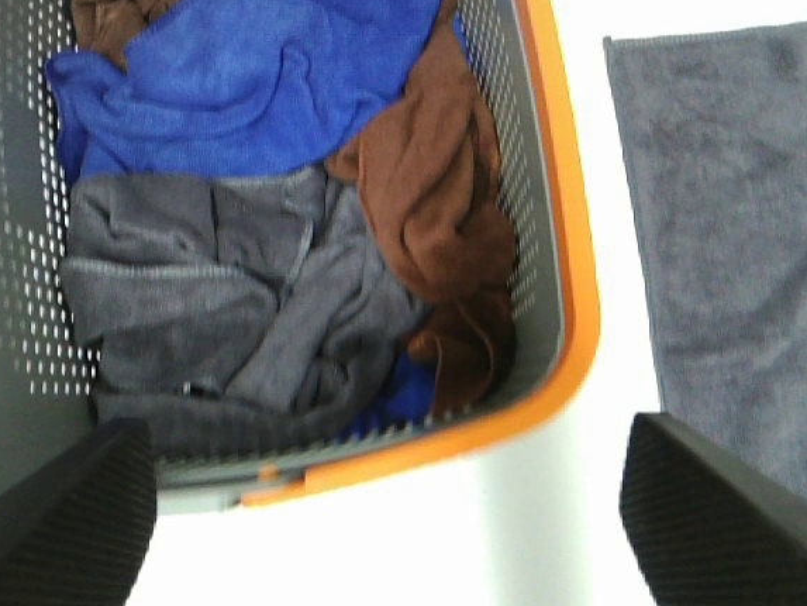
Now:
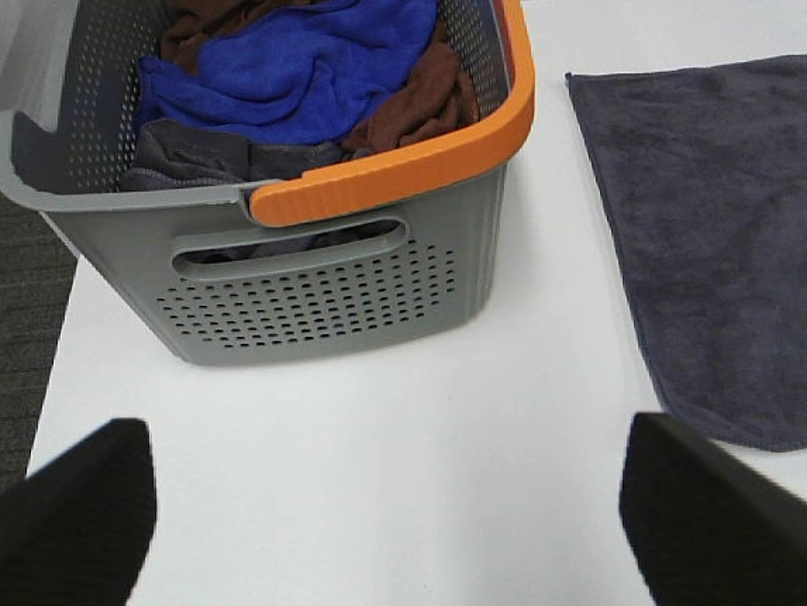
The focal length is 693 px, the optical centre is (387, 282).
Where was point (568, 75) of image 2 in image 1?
[606, 39]
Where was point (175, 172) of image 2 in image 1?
[124, 256]
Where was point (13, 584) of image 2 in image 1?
on the gripper
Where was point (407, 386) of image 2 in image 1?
[413, 474]
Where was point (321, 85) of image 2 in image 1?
[294, 83]
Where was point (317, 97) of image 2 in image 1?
[290, 101]
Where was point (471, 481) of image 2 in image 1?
[481, 582]
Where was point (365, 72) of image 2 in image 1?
[350, 64]
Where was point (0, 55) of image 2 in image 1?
out of view
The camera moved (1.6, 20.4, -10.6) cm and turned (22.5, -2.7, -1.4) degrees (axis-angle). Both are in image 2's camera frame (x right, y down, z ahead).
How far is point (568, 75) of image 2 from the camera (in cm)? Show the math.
Same point in image 1: (606, 39)
Lens distortion: small
Corrected for the turn = (606, 39) rotated by (-22.5, 2.7, 1.4) degrees = (632, 325)
Shift in y = 325 - 75 = 250 px
Pixels from centre = 325 - 282 = 43 px
Depth = (focal length · move down - pixels from centre · move ahead) / shift = (693 · 20.4 - 43 · (-10.6)) / 250 = (14137.2 - (-455.8)) / 250 = 14593 / 250 = 58.4 cm
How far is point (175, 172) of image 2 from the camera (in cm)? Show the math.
Same point in image 1: (124, 256)
Lens distortion: small
Corrected for the turn = (124, 256) rotated by (-22.5, 2.7, 1.4) degrees = (143, 530)
Shift in y = 530 - 172 = 358 px
Pixels from centre = 530 - 282 = 248 px
Depth = (focal length · move down - pixels from centre · move ahead) / shift = (693 · 20.4 - 248 · (-10.6)) / 358 = (14137.2 - (-2628.8)) / 358 = 16766 / 358 = 46.8 cm
